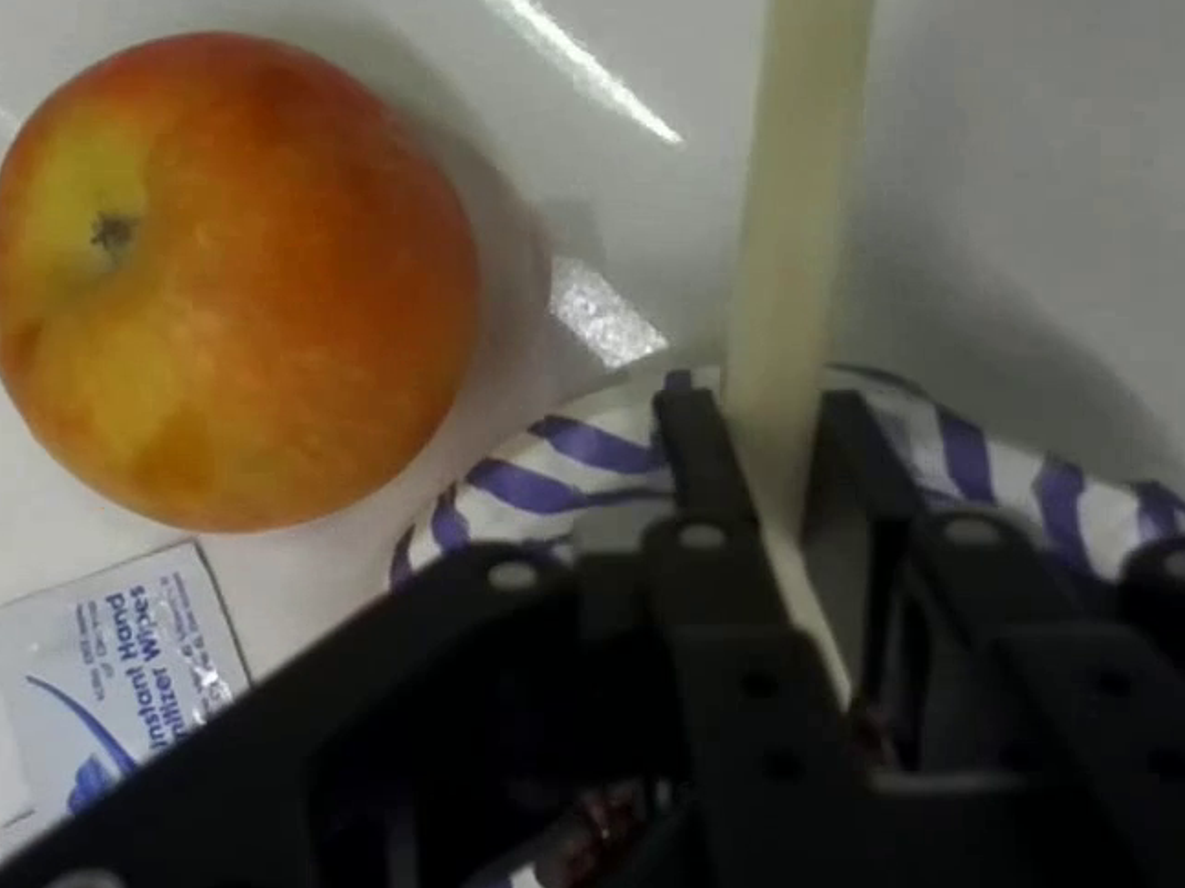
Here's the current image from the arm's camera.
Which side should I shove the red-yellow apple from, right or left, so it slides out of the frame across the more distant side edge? Left
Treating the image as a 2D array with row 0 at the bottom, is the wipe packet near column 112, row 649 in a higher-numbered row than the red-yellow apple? No
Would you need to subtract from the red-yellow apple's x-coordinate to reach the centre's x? No
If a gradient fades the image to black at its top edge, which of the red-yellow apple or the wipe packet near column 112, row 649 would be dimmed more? The red-yellow apple
